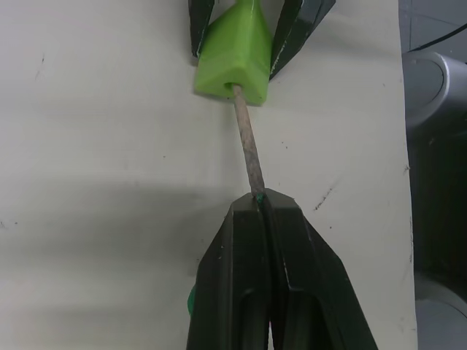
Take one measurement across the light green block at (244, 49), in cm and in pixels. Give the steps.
Real span ≈ 2.8 cm
Endpoints: (204, 41), (270, 55)
Apparent span = √((270 − 204)² + (55 − 41)²) = 67 px
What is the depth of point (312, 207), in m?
0.12
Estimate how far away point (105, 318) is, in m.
0.10
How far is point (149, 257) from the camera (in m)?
0.11
